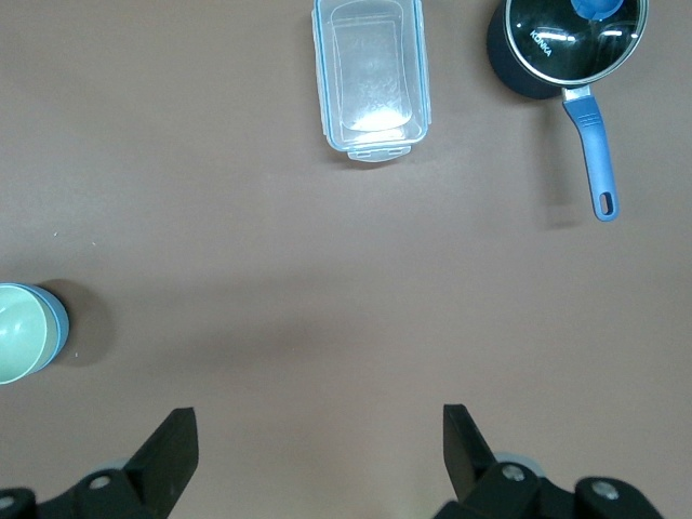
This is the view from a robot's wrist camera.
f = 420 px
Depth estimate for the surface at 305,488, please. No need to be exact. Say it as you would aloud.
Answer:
Sixty-six centimetres.
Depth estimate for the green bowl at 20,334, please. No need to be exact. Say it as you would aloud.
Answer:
Sixty-two centimetres.
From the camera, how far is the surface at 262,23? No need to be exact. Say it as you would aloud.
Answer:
Fifty-eight centimetres.
